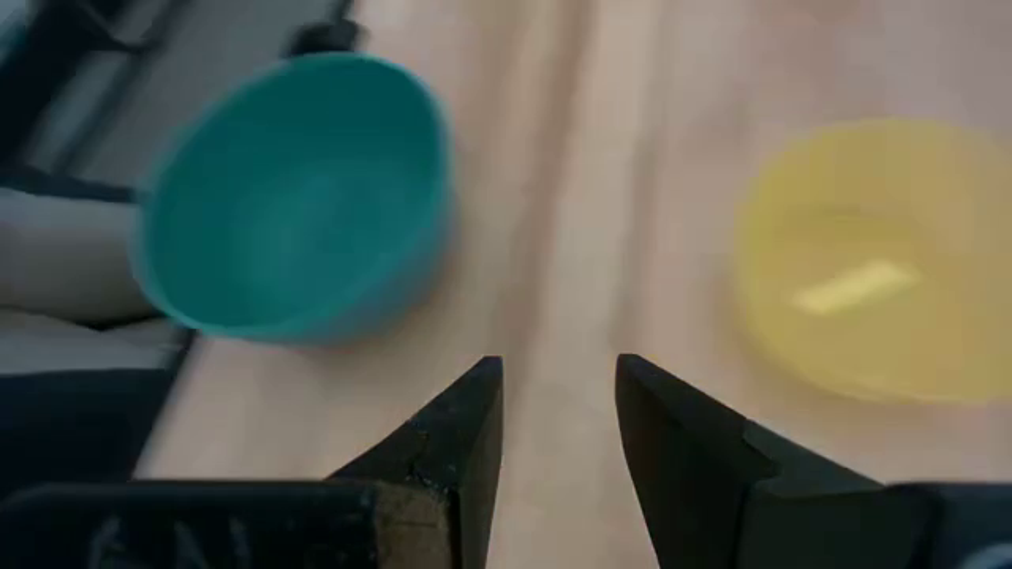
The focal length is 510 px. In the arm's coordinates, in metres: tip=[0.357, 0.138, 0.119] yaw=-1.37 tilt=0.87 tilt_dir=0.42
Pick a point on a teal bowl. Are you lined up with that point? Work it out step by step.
Teal bowl: pixel (293, 199)
Going straight down, the gripper lands at: (607, 463)
Error right in the image ≈ -0.156 m
Error up in the image ≈ 0.138 m
Image right, in the arm's axes = (cos(yaw), sin(yaw)) = (cos(-1.37), sin(-1.37)) = (0.199, -0.980)
Image up, in the arm's axes = (-sin(yaw), cos(yaw)) = (0.980, 0.199)
Move = error right × image right + error up × image up = -0.156 × (0.199, -0.980) + 0.138 × (0.980, 0.199) = (0.104, 0.180) m
Goal = tip + move = (0.357, 0.138) + (0.104, 0.180) = (0.461, 0.318) m
Length of the move = √(0.104² + 0.180²) = 0.208 m
Lined up (within 0.02 m)? 0.208 ≥ 0.02, so no
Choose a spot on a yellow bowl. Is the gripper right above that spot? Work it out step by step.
Yellow bowl: pixel (870, 260)
Going straight down, the gripper lands at: (607, 463)
Error right in the image ≈ 0.124 m
Error up in the image ≈ 0.082 m
Image right, in the arm's axes = (cos(yaw), sin(yaw)) = (cos(-1.37), sin(-1.37)) = (0.199, -0.980)
Image up, in the arm's axes = (-sin(yaw), cos(yaw)) = (0.980, 0.199)
Move = error right × image right + error up × image up = 0.124 × (0.199, -0.980) + 0.082 × (0.980, 0.199) = (0.105, -0.105) m
Goal = tip + move = (0.357, 0.138) + (0.105, -0.105) = (0.462, 0.033) m
Length of the move = √(0.105² + (-0.105)²) = 0.148 m
Lined up (within 0.02 m)? 0.148 ≥ 0.02, so no
